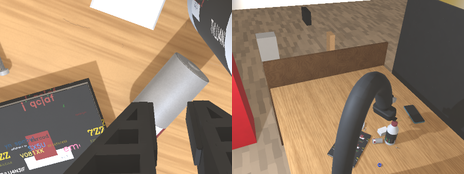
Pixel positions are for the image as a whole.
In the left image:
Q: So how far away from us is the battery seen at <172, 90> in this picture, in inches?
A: 8 in.
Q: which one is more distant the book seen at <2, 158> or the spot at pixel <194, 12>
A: The book seen at <2, 158>.
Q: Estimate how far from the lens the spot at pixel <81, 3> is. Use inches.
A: 8 in.
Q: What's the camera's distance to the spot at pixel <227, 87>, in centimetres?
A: 23 cm.
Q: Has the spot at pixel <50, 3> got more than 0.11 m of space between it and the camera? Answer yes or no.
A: Yes.
